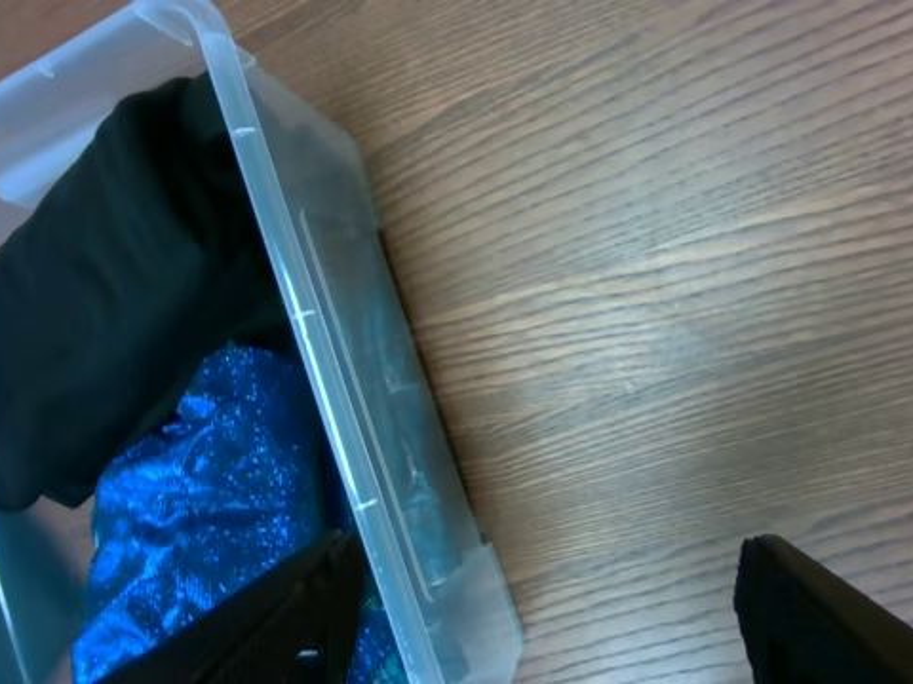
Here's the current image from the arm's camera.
The forward distance from the fingertips along the approach axis to the black cloth at (124, 284) is 6.8 inches.
The blue garment at (208, 493) lies at roughly 11.0 inches from the camera.
Measured left/right from the fingertips, the blue garment at (208, 493) sits 6.1 inches left.
The side offset from the fingertips to the black cloth at (124, 284) works out to 7.1 inches left.
